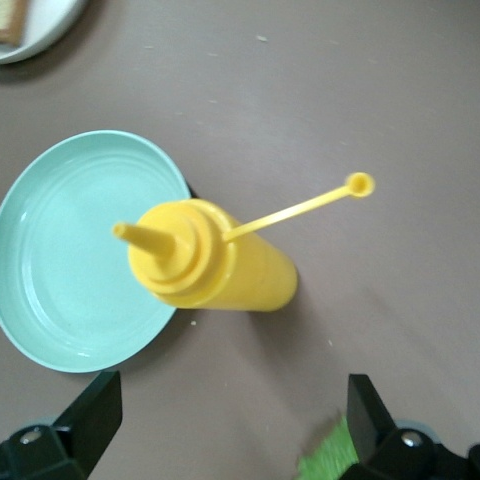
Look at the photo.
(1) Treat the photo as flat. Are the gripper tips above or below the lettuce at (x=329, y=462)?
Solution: above
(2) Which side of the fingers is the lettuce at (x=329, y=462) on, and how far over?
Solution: 5.4 cm to the right
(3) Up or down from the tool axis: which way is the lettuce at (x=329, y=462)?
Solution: down
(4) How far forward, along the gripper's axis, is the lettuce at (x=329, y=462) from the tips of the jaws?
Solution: 7.2 cm
